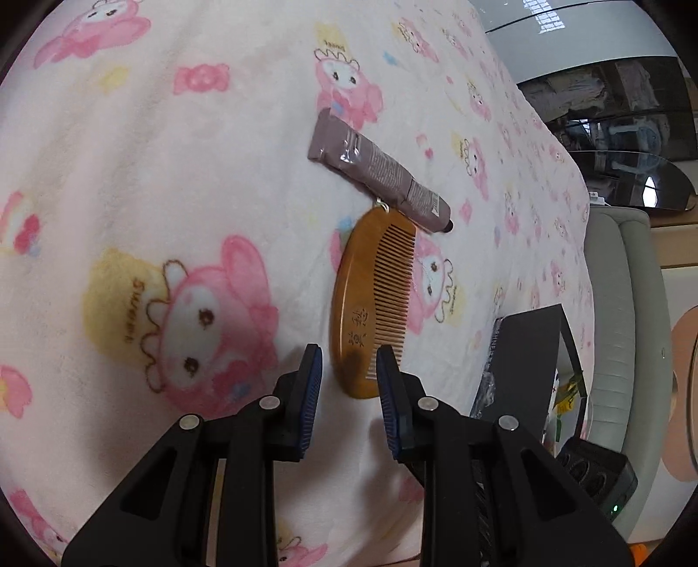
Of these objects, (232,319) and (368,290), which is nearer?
(232,319)

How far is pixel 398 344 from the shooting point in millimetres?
153

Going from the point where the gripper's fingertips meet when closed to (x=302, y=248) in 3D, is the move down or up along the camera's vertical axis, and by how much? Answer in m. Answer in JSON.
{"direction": "up", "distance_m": 0.051}

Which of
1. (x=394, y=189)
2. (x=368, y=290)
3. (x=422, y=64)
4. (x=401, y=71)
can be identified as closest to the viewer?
(x=368, y=290)

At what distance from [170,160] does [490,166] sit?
0.37m

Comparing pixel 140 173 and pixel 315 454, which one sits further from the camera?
pixel 315 454

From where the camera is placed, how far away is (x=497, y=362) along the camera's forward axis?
0.27 m

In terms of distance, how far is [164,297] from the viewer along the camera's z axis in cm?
8.3

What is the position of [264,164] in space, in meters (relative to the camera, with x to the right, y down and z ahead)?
(-0.038, -0.056, 0.111)

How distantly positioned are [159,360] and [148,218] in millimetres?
53

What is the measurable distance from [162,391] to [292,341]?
0.06 meters

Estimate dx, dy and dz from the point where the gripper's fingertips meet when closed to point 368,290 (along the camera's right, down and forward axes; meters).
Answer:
(0.012, -0.032, 0.010)

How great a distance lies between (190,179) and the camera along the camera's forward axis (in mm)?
89

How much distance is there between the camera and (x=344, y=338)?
0.13m

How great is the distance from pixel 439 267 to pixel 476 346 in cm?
10.3

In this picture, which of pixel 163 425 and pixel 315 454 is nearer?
pixel 163 425

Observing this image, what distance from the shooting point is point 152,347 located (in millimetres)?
78

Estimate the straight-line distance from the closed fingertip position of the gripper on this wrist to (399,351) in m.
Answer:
0.04

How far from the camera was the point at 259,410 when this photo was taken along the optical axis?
0.229 ft

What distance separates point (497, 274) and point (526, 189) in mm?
319

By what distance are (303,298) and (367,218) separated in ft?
0.19

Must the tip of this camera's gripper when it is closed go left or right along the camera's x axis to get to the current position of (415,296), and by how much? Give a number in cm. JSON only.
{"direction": "right", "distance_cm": 4.6}

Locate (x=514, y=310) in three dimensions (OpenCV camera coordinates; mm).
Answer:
(252, 39, 345)

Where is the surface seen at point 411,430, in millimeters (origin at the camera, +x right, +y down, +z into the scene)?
(19, 42, 68)

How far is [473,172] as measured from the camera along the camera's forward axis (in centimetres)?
26.4

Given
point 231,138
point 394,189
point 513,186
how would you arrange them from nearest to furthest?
point 231,138, point 394,189, point 513,186

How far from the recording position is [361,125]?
0.516 ft
